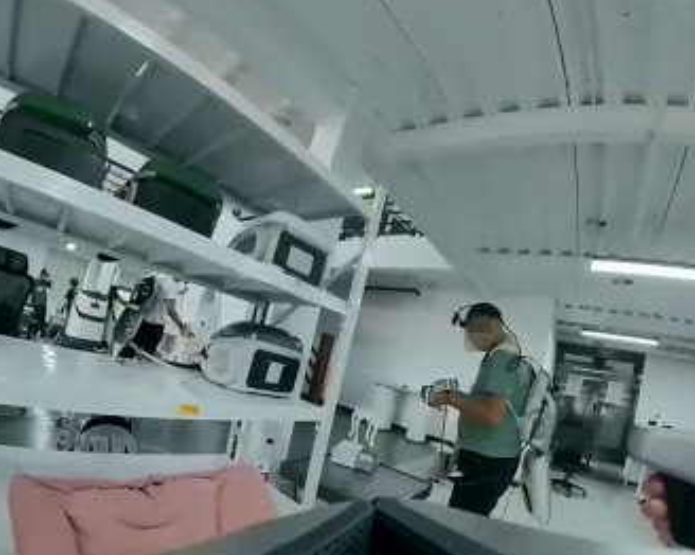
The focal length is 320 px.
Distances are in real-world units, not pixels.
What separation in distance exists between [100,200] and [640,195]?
2.571 metres

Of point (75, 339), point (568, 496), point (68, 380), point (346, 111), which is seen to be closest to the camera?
point (68, 380)

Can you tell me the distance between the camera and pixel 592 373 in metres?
4.747

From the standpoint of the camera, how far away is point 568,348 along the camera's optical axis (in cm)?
510.2

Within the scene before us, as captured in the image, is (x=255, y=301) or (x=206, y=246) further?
(x=255, y=301)

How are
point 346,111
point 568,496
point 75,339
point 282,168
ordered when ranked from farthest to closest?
point 75,339 → point 568,496 → point 346,111 → point 282,168

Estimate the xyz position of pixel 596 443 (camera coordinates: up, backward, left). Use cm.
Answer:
(-285.0, -429.4, -452.6)

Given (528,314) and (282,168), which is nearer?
(282,168)

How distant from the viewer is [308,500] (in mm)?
1077

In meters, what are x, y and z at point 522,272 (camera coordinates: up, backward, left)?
(0.121, -3.696, -2.173)

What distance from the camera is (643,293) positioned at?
3.095 metres

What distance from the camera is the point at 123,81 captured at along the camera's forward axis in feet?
2.696

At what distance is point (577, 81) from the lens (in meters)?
1.372

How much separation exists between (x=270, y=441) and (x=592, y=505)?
14.550 ft

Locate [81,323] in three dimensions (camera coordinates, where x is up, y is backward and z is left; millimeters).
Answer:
(-579, -4435, 4396)

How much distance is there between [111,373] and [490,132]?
2.175m

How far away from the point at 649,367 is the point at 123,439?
24.205ft

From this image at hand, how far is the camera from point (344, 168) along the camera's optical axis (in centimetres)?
188.2

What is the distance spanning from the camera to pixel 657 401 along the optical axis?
4032 mm

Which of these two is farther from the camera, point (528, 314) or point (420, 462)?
point (528, 314)

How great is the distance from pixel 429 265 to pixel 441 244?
2.707 ft

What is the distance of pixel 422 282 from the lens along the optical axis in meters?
4.863

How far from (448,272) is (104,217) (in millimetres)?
3813
